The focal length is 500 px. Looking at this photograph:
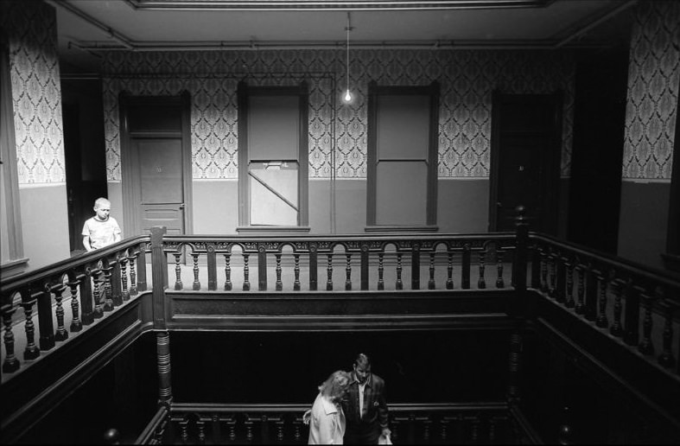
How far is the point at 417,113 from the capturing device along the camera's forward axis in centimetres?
798

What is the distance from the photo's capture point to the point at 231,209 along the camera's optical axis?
26.6ft

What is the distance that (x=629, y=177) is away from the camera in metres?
5.83

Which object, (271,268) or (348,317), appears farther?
(271,268)

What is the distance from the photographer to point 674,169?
5051mm

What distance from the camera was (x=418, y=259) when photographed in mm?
5625

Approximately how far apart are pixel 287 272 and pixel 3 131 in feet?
11.8

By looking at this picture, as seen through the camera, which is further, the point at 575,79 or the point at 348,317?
the point at 575,79

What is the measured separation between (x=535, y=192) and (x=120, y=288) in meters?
6.35

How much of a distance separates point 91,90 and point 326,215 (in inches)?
242

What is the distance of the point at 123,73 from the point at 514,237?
21.3 feet

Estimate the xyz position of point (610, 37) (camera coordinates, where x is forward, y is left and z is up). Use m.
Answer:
(7.12, -3.87, 2.66)

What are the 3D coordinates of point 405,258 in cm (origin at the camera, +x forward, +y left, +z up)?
(784, -103, -56)

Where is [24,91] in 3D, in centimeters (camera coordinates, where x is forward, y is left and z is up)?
(519, 329, 138)

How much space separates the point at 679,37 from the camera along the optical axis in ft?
16.5

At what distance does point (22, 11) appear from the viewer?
5.16 metres

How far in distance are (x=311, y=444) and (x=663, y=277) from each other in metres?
2.92

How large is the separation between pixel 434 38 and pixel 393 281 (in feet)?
12.2

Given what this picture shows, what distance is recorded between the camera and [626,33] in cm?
691

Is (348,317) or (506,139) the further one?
(506,139)

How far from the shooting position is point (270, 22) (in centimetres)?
652
